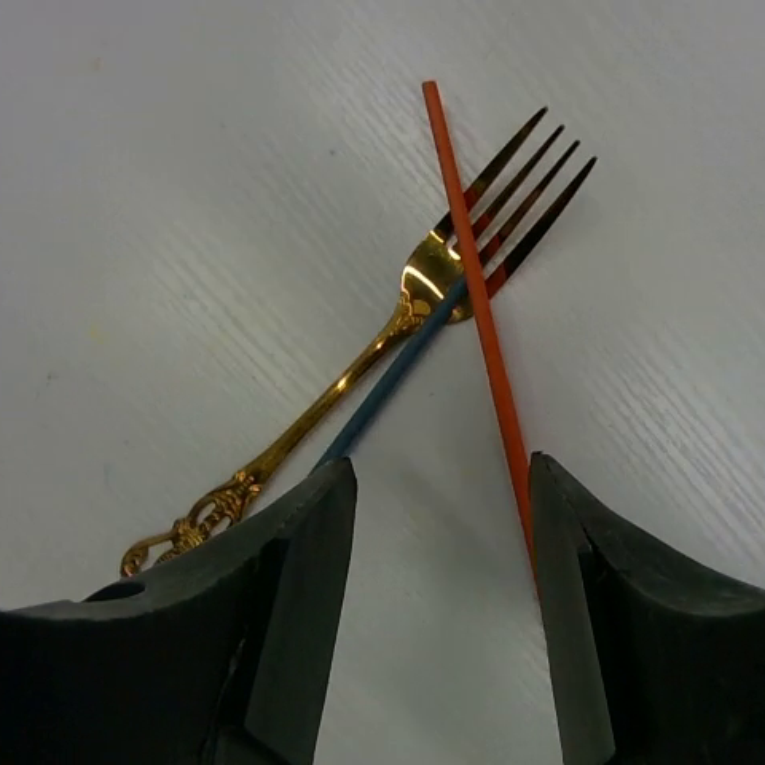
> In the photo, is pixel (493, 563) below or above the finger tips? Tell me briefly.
Pixel (493, 563) appears below the finger tips in the photo.
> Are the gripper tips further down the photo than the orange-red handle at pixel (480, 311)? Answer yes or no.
Yes.
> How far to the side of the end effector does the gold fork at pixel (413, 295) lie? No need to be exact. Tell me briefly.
1 cm left, approximately.
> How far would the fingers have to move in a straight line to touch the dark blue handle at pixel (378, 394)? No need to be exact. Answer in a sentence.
The fingertips are 5 cm from the dark blue handle at pixel (378, 394).
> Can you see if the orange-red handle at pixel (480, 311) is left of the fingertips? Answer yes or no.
no
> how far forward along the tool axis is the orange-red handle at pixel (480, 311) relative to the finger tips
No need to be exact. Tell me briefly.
5 cm from the fingertips.
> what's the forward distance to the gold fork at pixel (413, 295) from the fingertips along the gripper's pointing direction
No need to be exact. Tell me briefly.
6 cm more.
